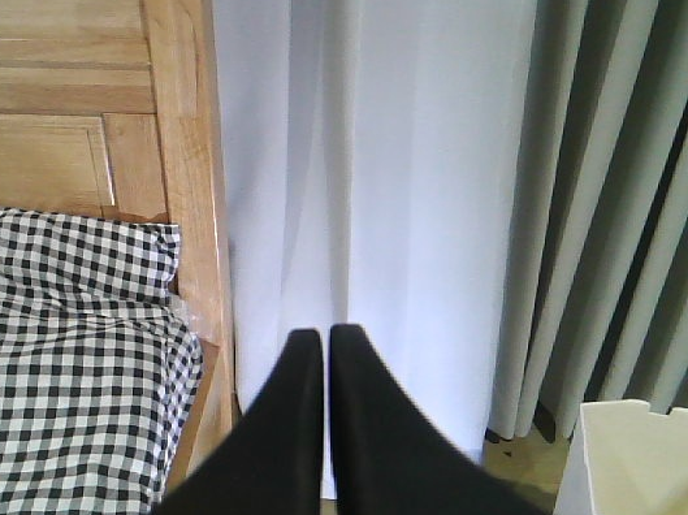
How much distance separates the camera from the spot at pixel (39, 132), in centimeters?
Estimated at 74.8 cm.
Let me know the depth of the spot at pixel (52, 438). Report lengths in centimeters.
Its depth is about 60.4 cm.
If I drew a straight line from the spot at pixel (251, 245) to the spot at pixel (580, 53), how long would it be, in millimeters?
It comes to 548 mm.
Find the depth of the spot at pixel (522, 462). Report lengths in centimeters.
Roughly 128.3 cm.
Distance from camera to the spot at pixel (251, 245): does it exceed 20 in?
Yes.
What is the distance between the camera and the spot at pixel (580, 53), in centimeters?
92.4 cm or so.
